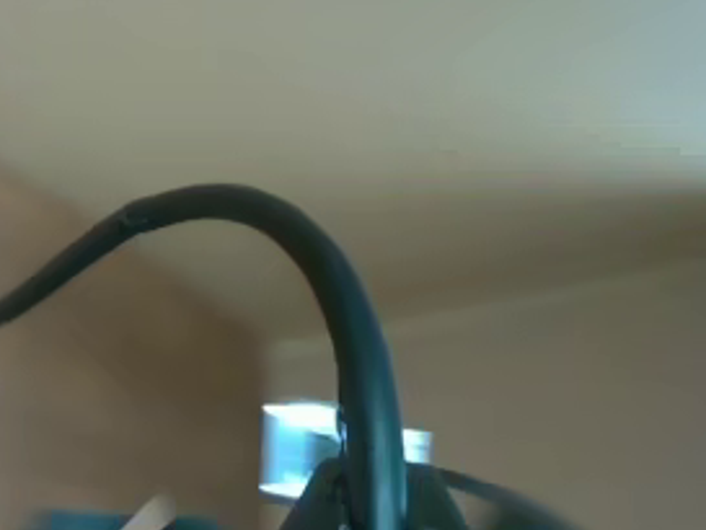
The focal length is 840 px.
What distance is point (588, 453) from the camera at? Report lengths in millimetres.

928

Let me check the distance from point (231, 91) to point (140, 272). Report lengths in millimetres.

304

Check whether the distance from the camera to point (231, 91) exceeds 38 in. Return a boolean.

False

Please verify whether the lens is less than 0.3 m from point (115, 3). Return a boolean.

False

